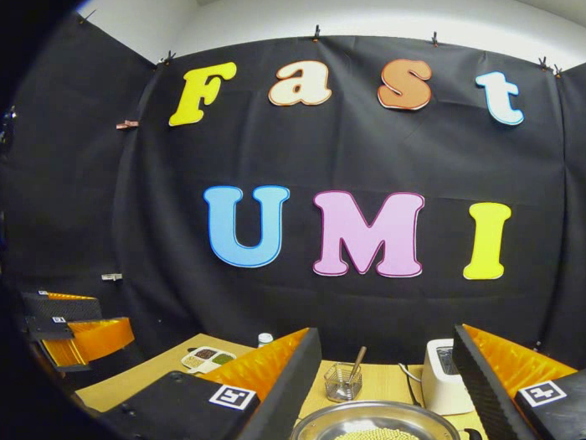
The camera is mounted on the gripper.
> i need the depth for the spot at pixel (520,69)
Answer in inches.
around 33.1 in
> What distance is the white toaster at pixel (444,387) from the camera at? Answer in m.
around 0.401 m
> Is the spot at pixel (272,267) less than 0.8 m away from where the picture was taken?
no
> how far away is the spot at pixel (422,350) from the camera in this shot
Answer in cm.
around 84.3 cm
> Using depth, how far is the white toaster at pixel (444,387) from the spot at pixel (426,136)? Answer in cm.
around 97.7 cm
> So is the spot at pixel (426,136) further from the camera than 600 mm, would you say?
yes
